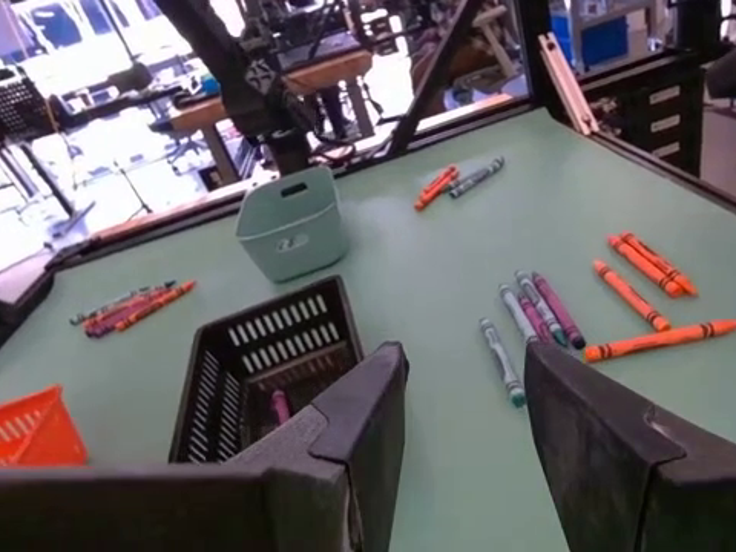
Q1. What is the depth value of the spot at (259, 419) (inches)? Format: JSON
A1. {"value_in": 13.7}

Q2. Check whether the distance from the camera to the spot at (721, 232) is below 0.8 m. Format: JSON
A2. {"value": true}

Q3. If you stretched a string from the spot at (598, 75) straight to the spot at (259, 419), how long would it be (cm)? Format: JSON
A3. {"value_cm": 63.5}

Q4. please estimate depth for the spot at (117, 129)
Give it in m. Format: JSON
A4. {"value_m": 3.546}

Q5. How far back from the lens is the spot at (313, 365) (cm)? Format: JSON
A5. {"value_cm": 37.3}

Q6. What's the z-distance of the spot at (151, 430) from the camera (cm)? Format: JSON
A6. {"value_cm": 38.0}

